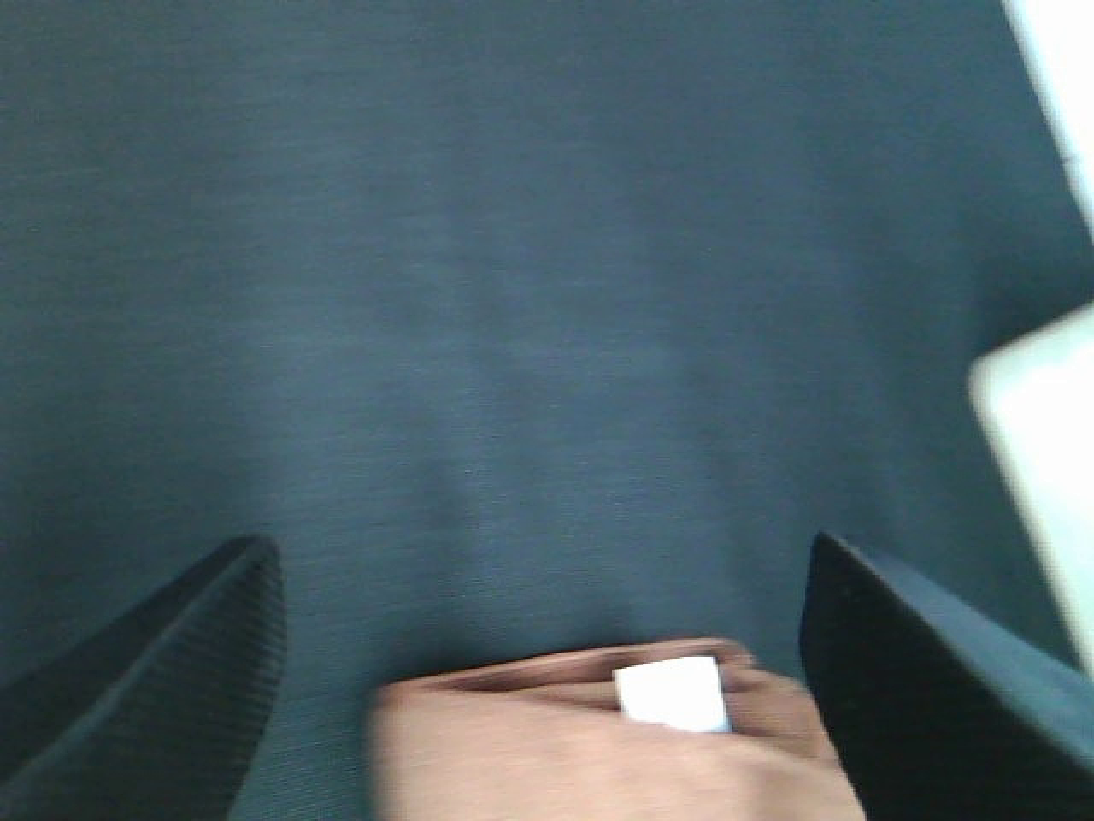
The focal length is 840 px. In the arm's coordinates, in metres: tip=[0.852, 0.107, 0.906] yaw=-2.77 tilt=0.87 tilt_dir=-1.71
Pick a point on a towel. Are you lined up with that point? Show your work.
Towel: pixel (564, 760)
Spot straight below the gripper: (247, 650)
Offset right in the picture ≈ 0.114 m
Offset up in the picture ≈ -0.033 m
Picture right, in the arm's axes = (cos(yaw), sin(yaw)) = (cos(-2.77), sin(-2.77)) = (-0.932, -0.363)
Picture up, in the arm's axes = (-sin(yaw), cos(yaw)) = (0.363, -0.932)
Move = offset right × picture right + offset up × picture up = 0.114 × (-0.932, -0.363) + (-0.033) × (0.363, -0.932) = (-0.118, -0.011) m
Target = tip + move = (0.852, 0.107) + (-0.118, -0.011) = (0.734, 0.096) m
Distance to move = √((-0.118)² + (-0.011)²) = 0.119 m
Lined up (within 0.02 m)? 0.119 ≥ 0.02, so no
